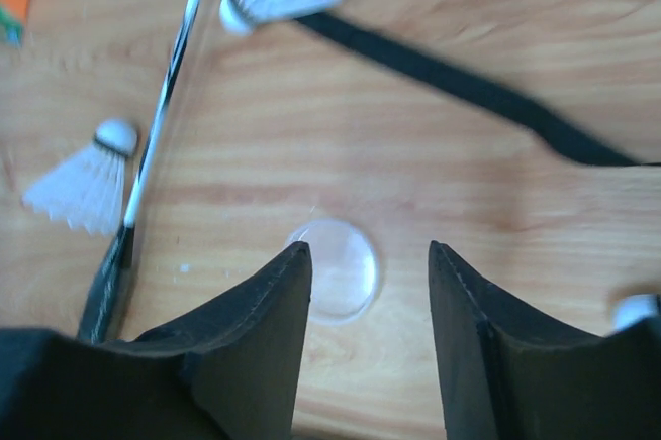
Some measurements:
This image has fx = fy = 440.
**What is the depth value of the feathery white shuttlecock @ (78, 192)? In centimetres, please. Digits only.**
29.3

**lateral offset of the feathery white shuttlecock @ (78, 192) from the gripper fingers? In centimetres, please. Digits only. Use signs: + is right.**
-19.3

